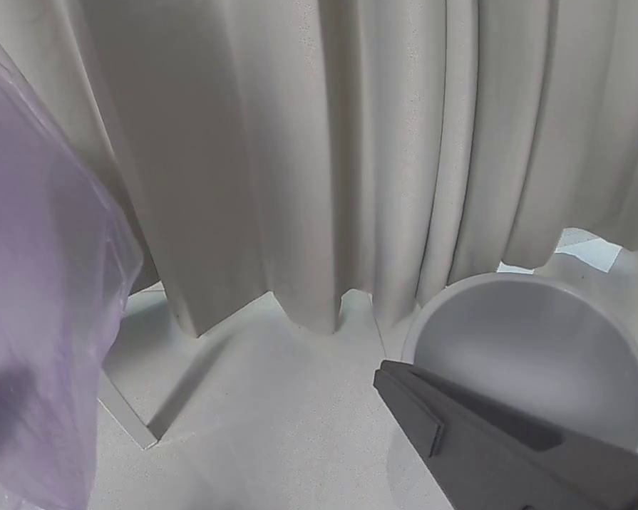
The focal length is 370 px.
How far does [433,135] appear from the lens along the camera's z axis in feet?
1.302

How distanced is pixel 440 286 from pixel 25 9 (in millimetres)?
671

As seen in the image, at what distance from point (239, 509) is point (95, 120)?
545 mm

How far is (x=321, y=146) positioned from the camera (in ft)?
1.227

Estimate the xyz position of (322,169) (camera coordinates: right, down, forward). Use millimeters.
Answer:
(6, -90, 394)

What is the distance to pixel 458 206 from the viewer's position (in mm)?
460

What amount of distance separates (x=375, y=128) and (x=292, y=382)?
384mm

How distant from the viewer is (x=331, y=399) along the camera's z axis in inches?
21.42

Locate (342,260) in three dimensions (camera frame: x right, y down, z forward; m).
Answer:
(0.033, 0.008, 0.528)

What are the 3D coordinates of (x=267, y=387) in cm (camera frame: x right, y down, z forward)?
(-7.1, 20.5, 56.2)

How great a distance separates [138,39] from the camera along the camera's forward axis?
0.294 meters

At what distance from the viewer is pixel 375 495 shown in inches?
17.62

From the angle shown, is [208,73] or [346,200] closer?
[208,73]

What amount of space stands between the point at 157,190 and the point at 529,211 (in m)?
0.580

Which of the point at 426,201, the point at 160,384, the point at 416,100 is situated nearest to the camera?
the point at 416,100

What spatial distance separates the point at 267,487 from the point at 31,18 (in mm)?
660

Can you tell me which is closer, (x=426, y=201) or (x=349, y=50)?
(x=349, y=50)

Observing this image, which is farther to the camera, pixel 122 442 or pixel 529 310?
pixel 122 442

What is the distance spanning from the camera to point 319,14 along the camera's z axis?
0.286 meters

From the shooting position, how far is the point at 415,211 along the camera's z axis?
0.462m

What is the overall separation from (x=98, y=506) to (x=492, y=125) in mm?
712

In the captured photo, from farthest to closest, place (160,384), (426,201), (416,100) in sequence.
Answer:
(160,384)
(426,201)
(416,100)

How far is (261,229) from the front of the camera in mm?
553
